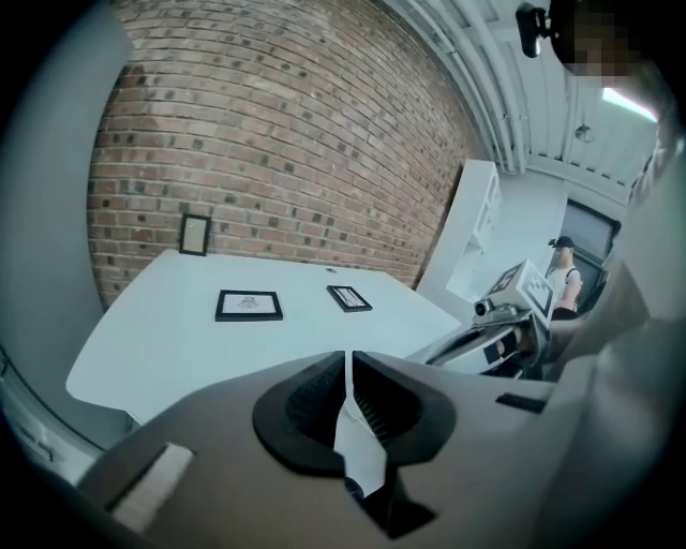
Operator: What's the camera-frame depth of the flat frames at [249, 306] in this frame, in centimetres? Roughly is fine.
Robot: 36 centimetres
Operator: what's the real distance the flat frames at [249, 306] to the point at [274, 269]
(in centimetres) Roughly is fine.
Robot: 28 centimetres
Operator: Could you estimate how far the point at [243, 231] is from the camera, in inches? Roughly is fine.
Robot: 23 inches
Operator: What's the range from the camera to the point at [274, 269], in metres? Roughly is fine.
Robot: 0.62 metres
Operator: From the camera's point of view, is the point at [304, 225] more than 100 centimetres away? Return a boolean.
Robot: False
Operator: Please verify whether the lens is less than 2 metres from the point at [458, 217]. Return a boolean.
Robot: True
